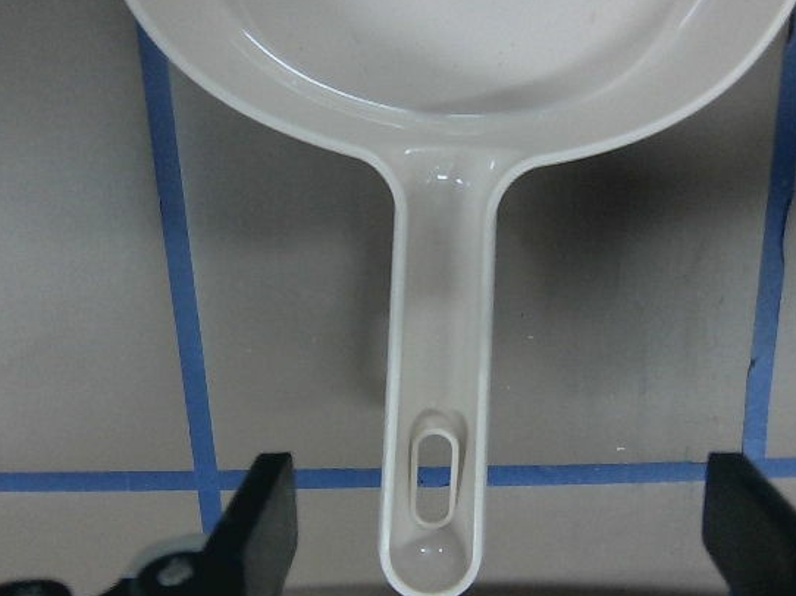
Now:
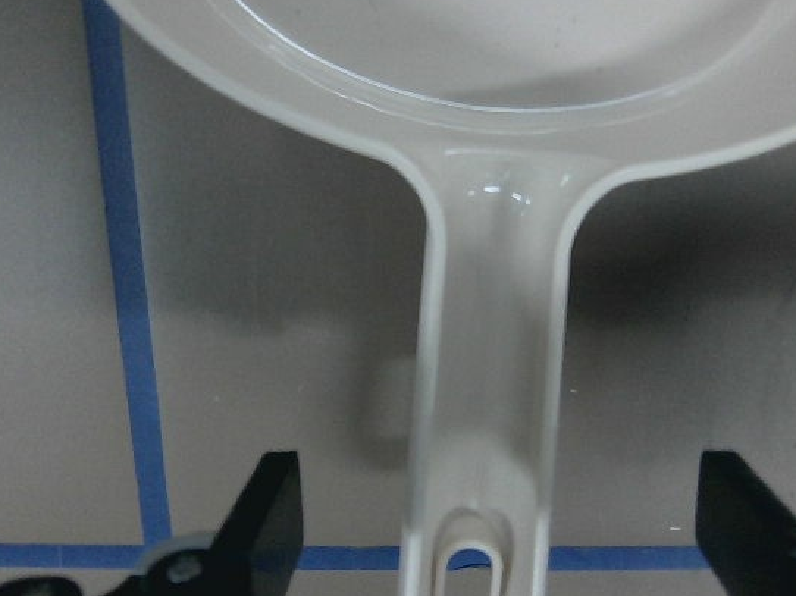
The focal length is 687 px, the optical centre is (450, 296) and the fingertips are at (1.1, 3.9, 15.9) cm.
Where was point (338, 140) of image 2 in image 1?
[328, 145]
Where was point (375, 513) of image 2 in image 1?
[371, 440]
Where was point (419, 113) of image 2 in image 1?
[392, 120]
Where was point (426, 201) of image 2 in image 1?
[393, 189]
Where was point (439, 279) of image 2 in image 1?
[403, 250]
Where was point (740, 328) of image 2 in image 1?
[662, 282]
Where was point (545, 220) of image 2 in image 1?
[478, 199]
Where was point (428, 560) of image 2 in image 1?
[403, 446]
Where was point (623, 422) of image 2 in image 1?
[572, 361]
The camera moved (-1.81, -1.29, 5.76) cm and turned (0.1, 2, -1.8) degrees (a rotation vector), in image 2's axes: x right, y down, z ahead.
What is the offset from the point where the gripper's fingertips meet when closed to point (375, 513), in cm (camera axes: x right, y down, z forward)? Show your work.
In image 1: (371, 440)
Lens distortion: small
With the camera's turn undone = (371, 440) rotated by (-0.1, -2, 1.8) degrees = (342, 439)
Disparity in y = 439 - 513 = -74 px
Pixels from centre = 439 - 296 = 143 px
Depth = (focal length × move down - pixels from centre × move ahead) / disparity = (687 × (-1.29) - 143 × 5.76) / (-74) = (-886.23 - 823.68) / (-74) = -1709.91 / (-74) = 23.1 cm
Right of the camera = (x - centre x) × depth / focal length = (375 - 450) × 23.1 / 687 = -2.5 cm
Down from the camera = (y - centre y) × depth / focal length = (513 - 296) × 23.1 / 687 = 7.3 cm
Offset = (right, down, depth) - fingertips = (-2.5, 7.3, 23.1) - (1.1, 3.9, 15.9) = (-3.6, 3.4, 7.2) cm
Would closing now pinch that exact spot? no
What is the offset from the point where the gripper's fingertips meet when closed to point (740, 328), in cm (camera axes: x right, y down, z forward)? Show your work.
In image 1: (662, 282)
Lens distortion: small
With the camera's turn undone = (662, 282) rotated by (-0.1, -2, 1.8) degrees = (636, 290)
Disparity in x = 636 - 740 = -104 px
Pixels from centre = 636 - 450 = 186 px
Depth = (focal length × move right - pixels from centre × move ahead) / disparity = (687 × (-1.81) - 186 × 5.76) / (-104) = (-1243.47 - 1071.36) / (-104) = -2314.83 / (-104) = 22.3 cm
Right of the camera = (x - centre x) × depth / focal length = (740 - 450) × 22.3 / 687 = 9.4 cm
Down from the camera = (y - centre y) × depth / focal length = (328 - 296) × 22.3 / 687 = 1.0 cm
Offset = (right, down, depth) - fingertips = (9.4, 1.0, 22.3) - (1.1, 3.9, 15.9) = (8.3, -2.9, 6.4) cm
Would closing now pinch that exact spot? no
